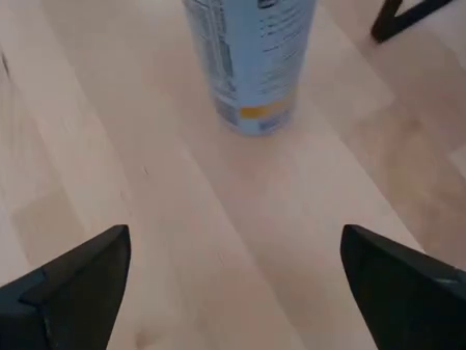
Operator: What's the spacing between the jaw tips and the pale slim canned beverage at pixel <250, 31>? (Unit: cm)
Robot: 7.9 centimeters.
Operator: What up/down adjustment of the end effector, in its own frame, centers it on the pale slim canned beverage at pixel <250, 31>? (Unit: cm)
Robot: 6.5 centimeters up.
